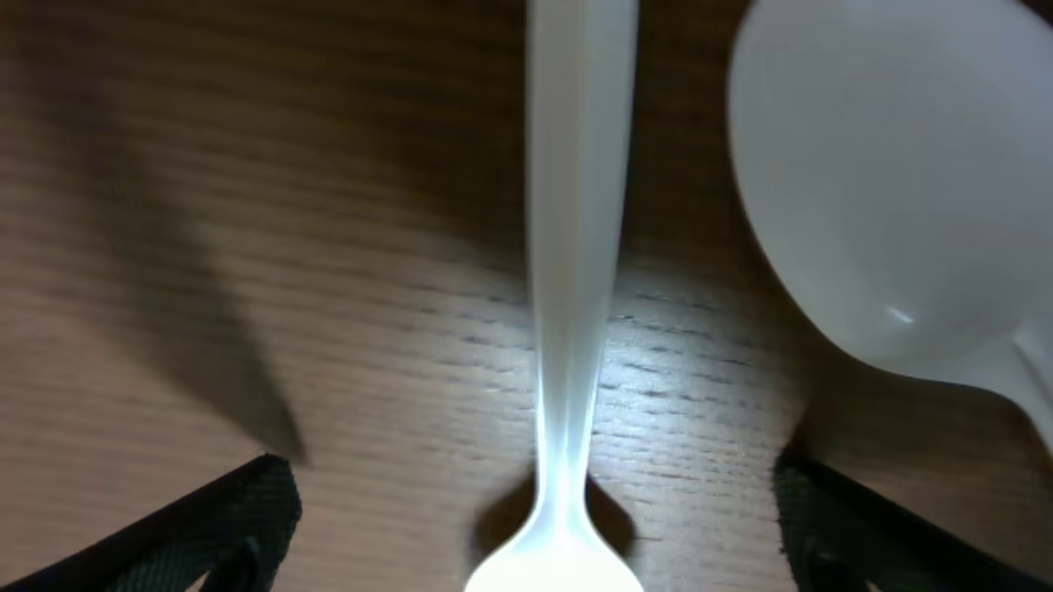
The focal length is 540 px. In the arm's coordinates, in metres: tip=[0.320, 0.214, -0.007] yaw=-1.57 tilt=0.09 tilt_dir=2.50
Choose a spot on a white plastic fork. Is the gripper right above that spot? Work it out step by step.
White plastic fork: at (556, 558)
Spot straight below the gripper: (526, 470)
Error right in the picture ≈ 0.006 m
Error up in the picture ≈ -0.019 m
Picture right, in the arm's axes = (cos(yaw), sin(yaw)) = (cos(-1.57), sin(-1.57)) = (0.001, -1.000)
Picture up, in the arm's axes = (-sin(yaw), cos(yaw)) = (1.000, 0.001)
Move = error right × picture right + error up × picture up = 0.006 × (0.001, -1.000) + (-0.019) × (1.000, 0.001) = (-0.019, -0.006) m
Target = tip + move = (0.320, 0.214) + (-0.019, -0.006) = (0.301, 0.208) m
Distance to move = √((-0.019)² + (-0.006)²) = 0.01992 m
Lined up (within 0.02 m)? 0.01992 < 0.02, so yes
